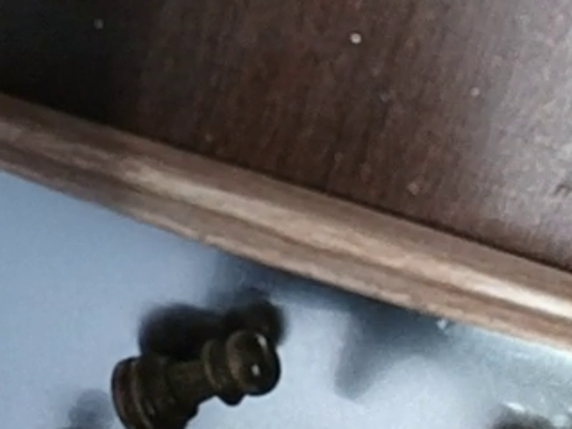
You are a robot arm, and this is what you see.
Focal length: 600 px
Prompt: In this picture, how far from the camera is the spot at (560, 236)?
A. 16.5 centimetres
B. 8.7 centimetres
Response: B. 8.7 centimetres

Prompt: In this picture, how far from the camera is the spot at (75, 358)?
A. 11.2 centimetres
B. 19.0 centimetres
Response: A. 11.2 centimetres

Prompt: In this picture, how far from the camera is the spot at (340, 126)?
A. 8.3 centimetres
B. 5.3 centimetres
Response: A. 8.3 centimetres

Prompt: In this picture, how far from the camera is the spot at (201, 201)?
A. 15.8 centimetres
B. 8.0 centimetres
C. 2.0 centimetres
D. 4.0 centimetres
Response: B. 8.0 centimetres

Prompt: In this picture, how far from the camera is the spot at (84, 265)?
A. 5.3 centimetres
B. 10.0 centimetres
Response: B. 10.0 centimetres

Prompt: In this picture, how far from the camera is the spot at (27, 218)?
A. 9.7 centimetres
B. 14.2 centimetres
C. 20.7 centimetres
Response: A. 9.7 centimetres

